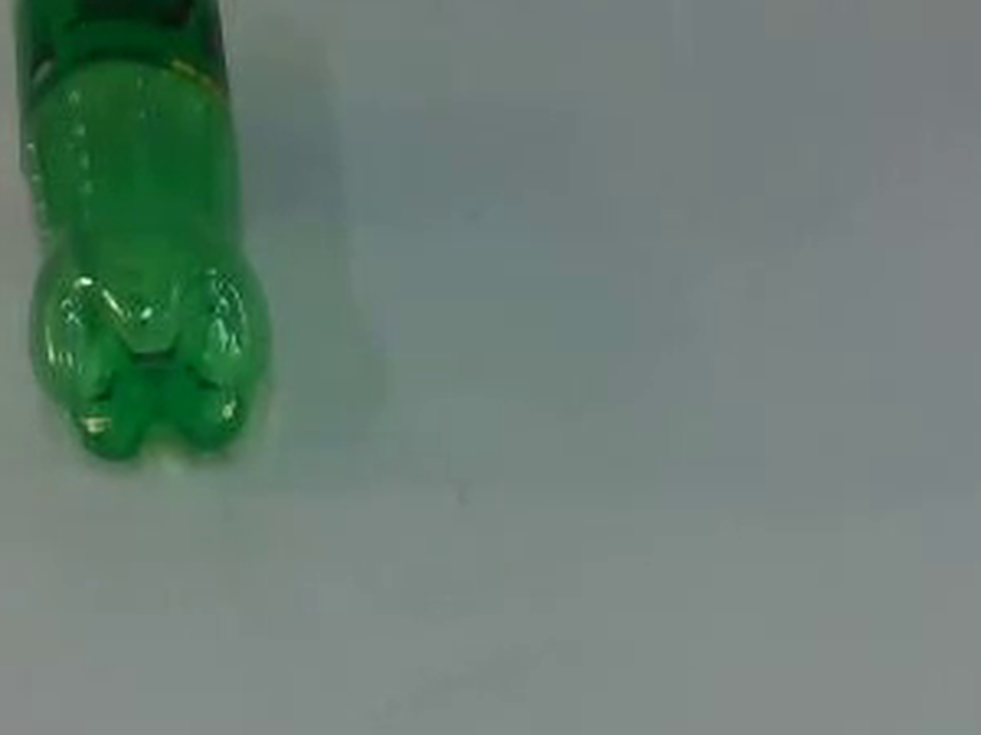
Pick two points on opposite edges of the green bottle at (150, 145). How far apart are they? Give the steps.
Actual size ~ 5.7 cm
Opposite edges: (25, 153), (234, 141)
Apparent size = sqrt((234 - 25)**2 + (153 - 141)**2) = 209 px
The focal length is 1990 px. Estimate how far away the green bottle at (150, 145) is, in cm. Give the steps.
Distance = focal length * actual size / apparent size = 1990 * 5.7 / 209 = 54.3 cm
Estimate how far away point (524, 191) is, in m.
0.59
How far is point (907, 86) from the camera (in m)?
0.62
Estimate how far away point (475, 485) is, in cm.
51.5
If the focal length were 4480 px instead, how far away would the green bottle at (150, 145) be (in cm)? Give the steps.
Distance = focal length * actual size / apparent size = 4480 * 5.7 / 209 = 122.2 cm
